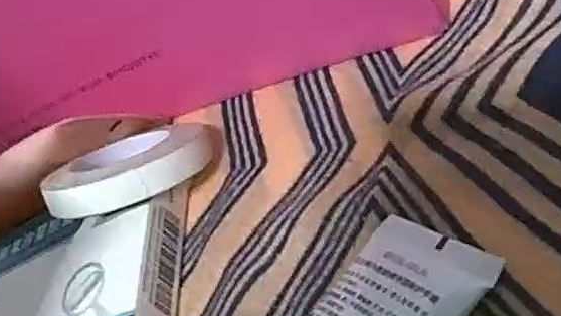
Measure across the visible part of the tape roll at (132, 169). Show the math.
Physical size ≈ 5.7 cm
Edge pixels: (45, 199), (215, 142)
Size in pixels = sqrt((215 - 45)^2 + (199 - 142)^2) = 179 px
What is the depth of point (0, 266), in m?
0.223
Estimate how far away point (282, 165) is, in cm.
19.0
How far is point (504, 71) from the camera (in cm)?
15.7
